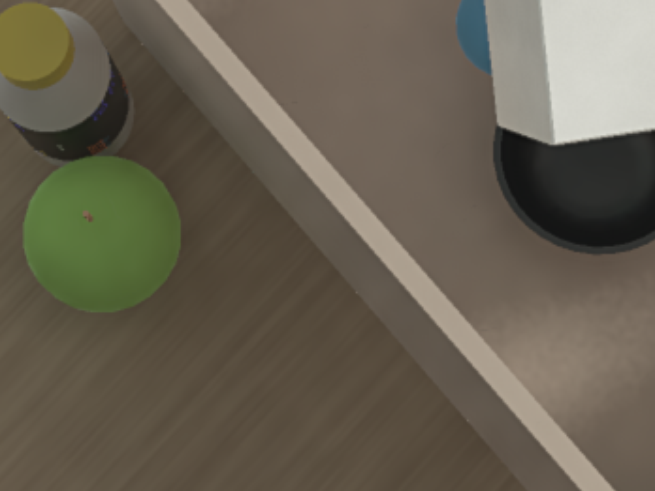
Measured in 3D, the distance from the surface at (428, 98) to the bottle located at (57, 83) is 0.16m.
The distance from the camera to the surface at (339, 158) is 0.88m.
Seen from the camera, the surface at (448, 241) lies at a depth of 0.87m.
